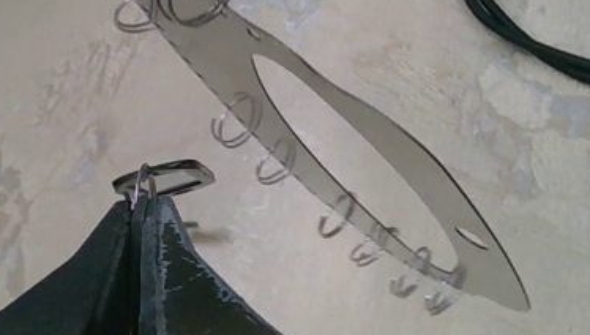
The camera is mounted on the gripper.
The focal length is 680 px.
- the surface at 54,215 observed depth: 16.4 inches.
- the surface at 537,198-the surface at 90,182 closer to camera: The surface at 537,198.
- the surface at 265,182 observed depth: 15.5 inches.
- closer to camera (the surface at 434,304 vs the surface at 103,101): The surface at 434,304.
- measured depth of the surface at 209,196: 15.7 inches.
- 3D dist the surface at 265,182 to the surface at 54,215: 5.4 inches.
